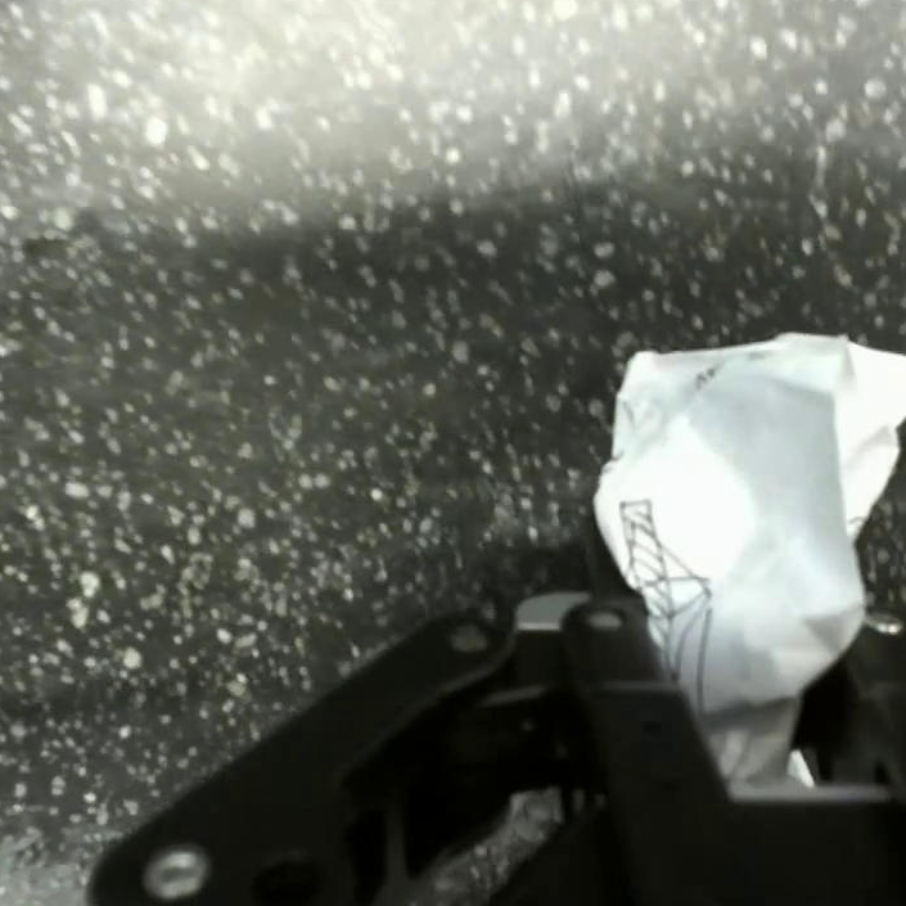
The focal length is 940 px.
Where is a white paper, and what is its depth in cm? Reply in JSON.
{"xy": [748, 470], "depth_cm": 13.4}
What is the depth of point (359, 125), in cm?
15.5
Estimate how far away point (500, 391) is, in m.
0.167
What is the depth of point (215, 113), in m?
0.154
